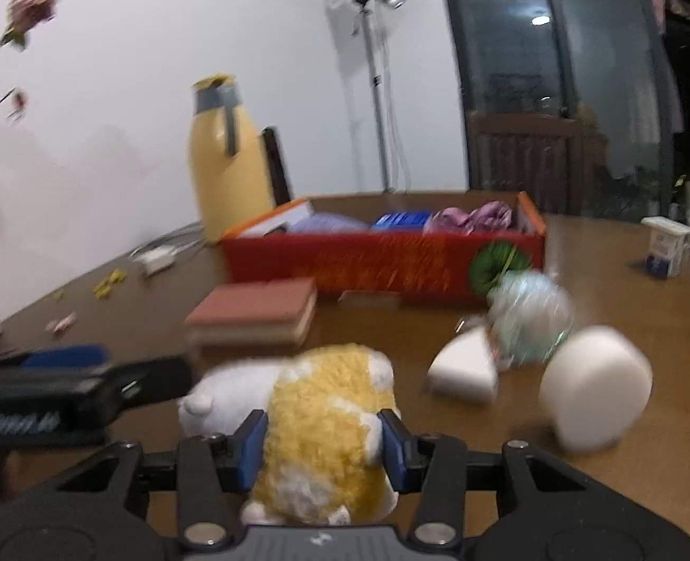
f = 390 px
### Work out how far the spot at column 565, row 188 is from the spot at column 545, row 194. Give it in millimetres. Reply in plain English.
The actual distance between the spot at column 565, row 188 and the spot at column 545, row 194 is close to 80 millimetres.

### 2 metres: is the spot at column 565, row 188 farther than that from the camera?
No

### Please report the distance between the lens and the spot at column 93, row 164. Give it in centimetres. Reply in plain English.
Looking through the camera, the spot at column 93, row 164 is about 67.4 centimetres away.

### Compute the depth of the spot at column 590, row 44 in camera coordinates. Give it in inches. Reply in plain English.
The spot at column 590, row 44 is at a depth of 56.9 inches.

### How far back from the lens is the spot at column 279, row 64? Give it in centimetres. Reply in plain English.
The z-distance from the camera to the spot at column 279, row 64 is 133.0 centimetres.

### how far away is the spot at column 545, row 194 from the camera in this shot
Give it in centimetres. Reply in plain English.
The estimated depth of the spot at column 545, row 194 from the camera is 121.0 centimetres.

